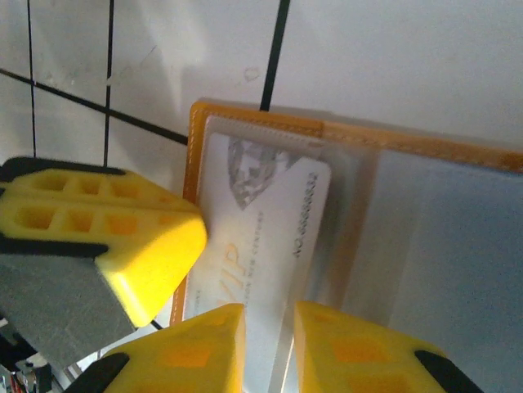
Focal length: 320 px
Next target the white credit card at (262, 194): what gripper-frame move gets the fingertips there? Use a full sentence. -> The TCP reaches the white credit card at (262, 194) after a tool-frame translation of 0.002 m left, 0.028 m up and 0.025 m forward.
